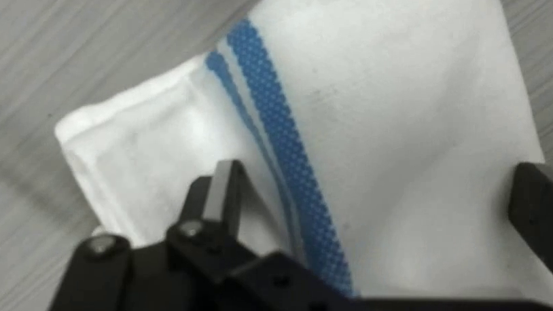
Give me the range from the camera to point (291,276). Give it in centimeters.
Around 9.4 centimeters.
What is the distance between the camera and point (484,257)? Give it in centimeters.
That's 16.7 centimeters.
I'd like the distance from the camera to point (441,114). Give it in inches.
5.8 inches, roughly.
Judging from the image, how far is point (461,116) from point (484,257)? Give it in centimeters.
I'd say 5.1 centimeters.
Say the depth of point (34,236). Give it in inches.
Maybe 7.5 inches.
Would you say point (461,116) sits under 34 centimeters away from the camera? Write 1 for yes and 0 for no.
1
